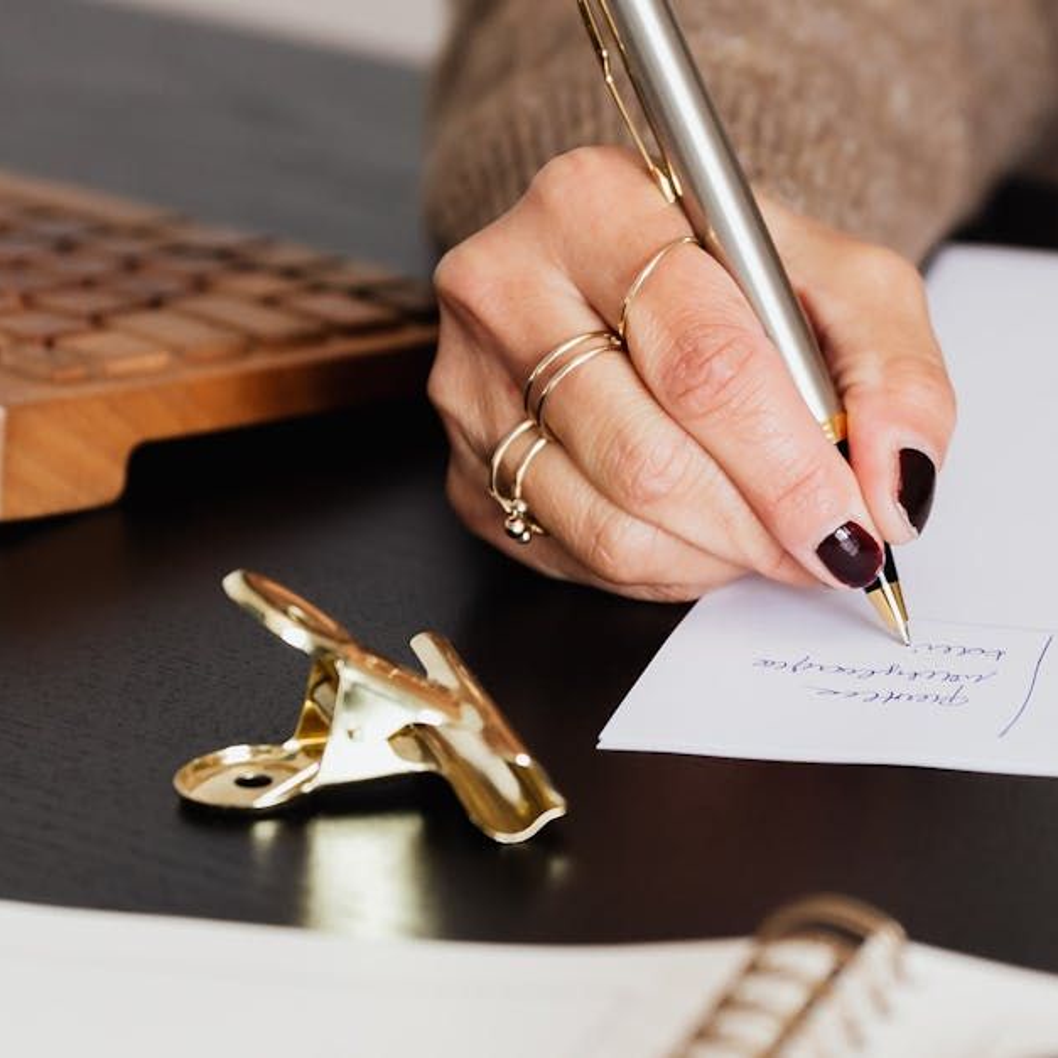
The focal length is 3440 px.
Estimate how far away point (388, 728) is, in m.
0.516
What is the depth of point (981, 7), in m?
0.894
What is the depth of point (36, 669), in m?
0.565
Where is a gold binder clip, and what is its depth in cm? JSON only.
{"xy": [377, 728], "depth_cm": 51.6}
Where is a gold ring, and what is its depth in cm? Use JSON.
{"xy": [510, 496], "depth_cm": 60.9}
